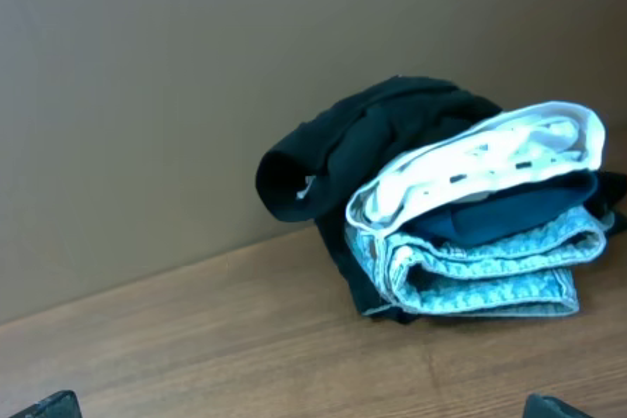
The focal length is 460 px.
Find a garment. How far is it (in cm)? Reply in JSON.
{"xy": [505, 277], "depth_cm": 34.9}
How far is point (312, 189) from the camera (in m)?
0.464
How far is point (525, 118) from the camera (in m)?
0.370
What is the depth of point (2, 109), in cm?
52.9
